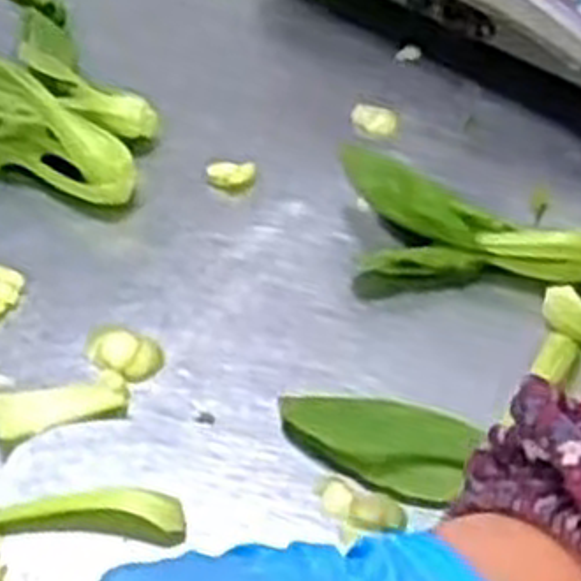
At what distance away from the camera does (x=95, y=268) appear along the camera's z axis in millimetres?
730

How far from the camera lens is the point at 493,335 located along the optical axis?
0.70 m

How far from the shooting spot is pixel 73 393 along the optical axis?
0.65 metres

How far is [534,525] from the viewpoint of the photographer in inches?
12.02

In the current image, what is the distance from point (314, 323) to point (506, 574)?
1.300ft

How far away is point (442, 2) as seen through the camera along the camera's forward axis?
0.85m

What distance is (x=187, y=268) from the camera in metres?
0.73

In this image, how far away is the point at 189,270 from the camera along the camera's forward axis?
727mm

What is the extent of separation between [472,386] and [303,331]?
9.3 cm

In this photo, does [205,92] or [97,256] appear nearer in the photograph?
[97,256]

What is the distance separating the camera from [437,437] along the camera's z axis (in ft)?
2.05

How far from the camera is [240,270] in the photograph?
2.386 feet

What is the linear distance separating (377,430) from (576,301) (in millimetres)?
138

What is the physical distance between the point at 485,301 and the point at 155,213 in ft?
0.65

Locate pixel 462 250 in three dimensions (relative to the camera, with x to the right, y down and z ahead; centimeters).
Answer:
(9.4, -2.2, 71.6)

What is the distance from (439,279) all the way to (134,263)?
167 millimetres

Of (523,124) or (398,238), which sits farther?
(523,124)

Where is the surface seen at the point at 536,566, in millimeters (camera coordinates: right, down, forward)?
(56, 63, 302)

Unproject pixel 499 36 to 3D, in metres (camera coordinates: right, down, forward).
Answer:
(0.134, -0.164, 0.839)

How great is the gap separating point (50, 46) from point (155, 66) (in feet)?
0.23
